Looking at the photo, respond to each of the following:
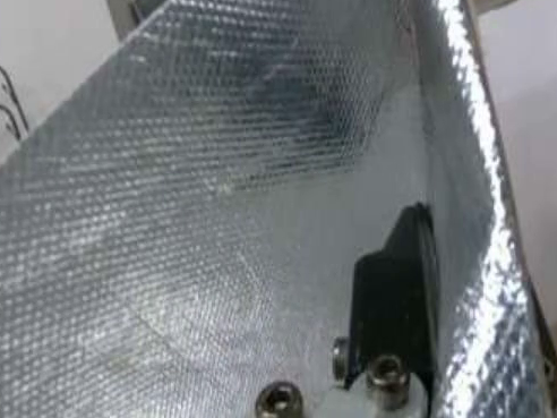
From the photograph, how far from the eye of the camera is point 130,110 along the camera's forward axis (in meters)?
0.163

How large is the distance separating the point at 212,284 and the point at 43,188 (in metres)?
0.049

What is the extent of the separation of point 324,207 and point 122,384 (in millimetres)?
69

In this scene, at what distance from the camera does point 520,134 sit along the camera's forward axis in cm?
131.3

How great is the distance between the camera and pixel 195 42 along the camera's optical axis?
0.520 feet

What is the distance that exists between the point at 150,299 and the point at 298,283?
4.3 cm

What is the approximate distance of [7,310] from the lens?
0.162 meters

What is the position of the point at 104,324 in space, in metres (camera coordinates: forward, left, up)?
(0.168, 0.048, -0.025)

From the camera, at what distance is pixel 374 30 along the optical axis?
6.12 inches

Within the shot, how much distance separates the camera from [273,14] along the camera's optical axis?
0.158 m

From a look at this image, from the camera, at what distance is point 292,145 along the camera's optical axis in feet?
0.544

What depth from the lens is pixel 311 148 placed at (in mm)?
165

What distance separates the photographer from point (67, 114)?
16.3cm

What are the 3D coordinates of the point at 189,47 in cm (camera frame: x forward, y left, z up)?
(15.9, 2.4, 3.3)

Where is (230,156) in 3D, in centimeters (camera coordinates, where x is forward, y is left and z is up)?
(16.7, 1.3, 1.1)

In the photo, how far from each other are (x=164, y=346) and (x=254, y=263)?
0.031 metres

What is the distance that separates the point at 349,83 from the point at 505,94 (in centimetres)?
127.2

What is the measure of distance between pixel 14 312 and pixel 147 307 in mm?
33
